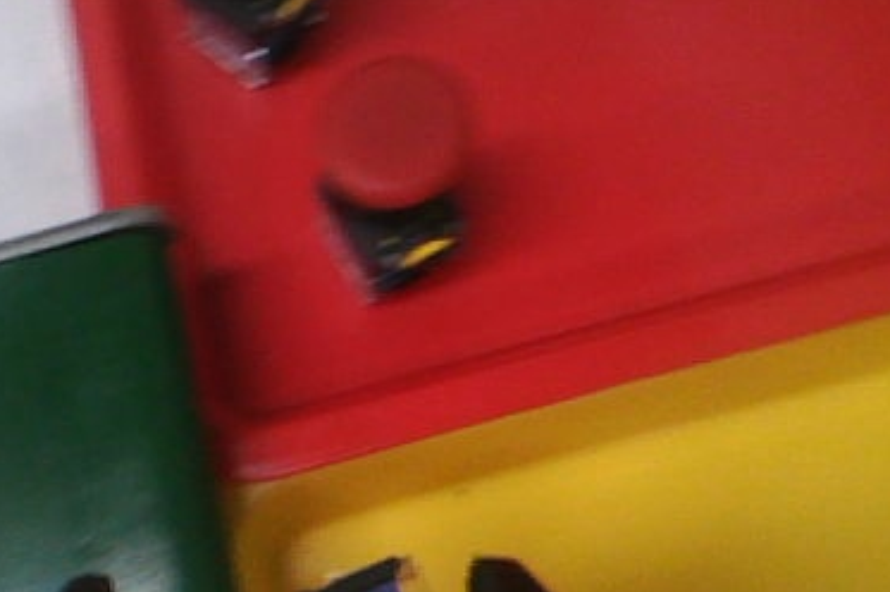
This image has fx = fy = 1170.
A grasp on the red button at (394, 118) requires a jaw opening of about 3 centimetres.
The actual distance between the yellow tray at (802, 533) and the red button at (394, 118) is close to 16 centimetres.
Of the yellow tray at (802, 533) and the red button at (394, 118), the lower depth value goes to the red button.
